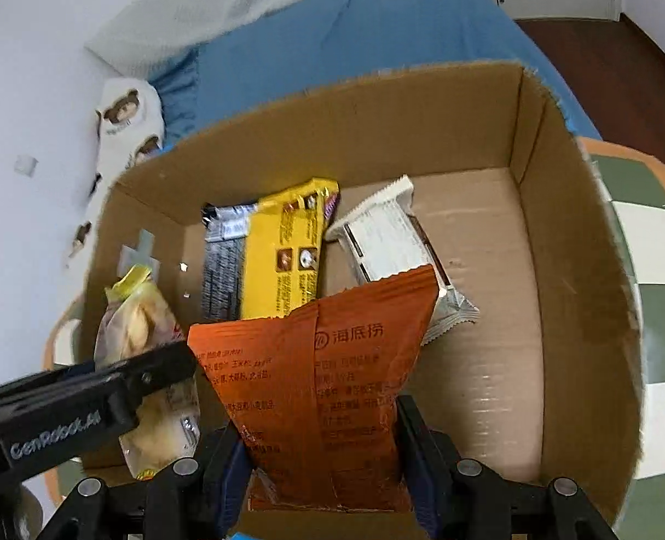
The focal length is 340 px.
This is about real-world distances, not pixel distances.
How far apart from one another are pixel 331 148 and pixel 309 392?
0.657 feet

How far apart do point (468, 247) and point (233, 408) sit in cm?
20.7

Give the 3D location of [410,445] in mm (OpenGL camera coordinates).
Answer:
(22, -47, -82)

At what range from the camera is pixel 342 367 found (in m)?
0.084

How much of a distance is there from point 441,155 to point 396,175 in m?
0.043

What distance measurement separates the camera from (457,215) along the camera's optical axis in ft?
0.814

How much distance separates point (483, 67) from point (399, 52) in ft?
2.492

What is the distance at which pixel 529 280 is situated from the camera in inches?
8.52

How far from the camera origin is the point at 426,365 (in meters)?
0.225

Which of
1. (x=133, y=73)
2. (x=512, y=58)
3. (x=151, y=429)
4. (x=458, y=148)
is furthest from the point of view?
(x=133, y=73)

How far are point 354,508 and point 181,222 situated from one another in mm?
318

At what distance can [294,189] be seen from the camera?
280 millimetres

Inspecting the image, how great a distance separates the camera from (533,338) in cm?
20.4

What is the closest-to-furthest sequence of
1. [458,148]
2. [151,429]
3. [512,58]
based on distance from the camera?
[151,429] → [458,148] → [512,58]

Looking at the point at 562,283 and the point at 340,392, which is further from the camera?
the point at 562,283

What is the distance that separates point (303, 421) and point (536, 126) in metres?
0.203

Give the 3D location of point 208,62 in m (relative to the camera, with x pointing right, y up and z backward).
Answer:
(-0.479, 0.851, -1.105)

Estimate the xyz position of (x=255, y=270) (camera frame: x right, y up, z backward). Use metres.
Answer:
(-0.057, 0.000, -0.250)

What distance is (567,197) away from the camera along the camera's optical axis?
14.8 centimetres

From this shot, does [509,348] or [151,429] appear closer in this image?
[151,429]

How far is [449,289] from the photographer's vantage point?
21.1cm

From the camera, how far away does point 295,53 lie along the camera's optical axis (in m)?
0.912

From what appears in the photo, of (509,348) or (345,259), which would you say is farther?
(345,259)
